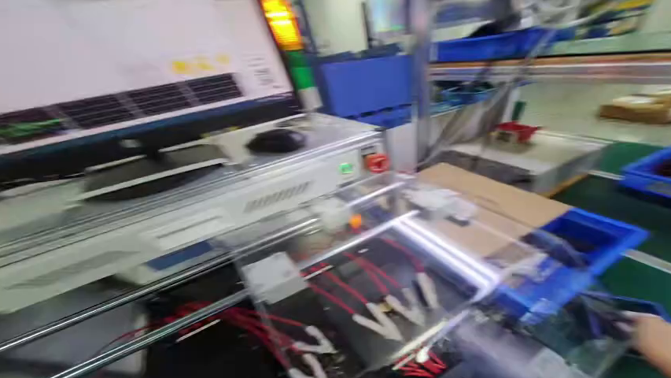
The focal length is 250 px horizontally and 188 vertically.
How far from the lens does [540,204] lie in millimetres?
598

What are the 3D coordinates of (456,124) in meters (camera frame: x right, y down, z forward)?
(0.498, -0.343, 1.043)

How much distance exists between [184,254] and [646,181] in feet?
4.25

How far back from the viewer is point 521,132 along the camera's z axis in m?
0.93

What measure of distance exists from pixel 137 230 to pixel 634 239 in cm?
88.1

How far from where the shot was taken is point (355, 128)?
1.475ft

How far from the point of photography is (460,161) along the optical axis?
3.089ft

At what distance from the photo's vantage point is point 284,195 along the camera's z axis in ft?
1.20

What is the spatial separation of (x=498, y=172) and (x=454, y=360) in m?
0.76

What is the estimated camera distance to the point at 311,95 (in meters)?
0.49

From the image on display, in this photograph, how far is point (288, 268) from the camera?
0.891 feet

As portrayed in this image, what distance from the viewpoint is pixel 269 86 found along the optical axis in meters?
0.42

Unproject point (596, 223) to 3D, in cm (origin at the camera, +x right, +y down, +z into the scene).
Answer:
(57.2, 9.7, 46.8)

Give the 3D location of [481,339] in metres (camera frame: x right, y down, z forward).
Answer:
(0.262, 0.358, 0.360)

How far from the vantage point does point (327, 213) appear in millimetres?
371

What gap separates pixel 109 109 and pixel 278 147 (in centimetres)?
19.5
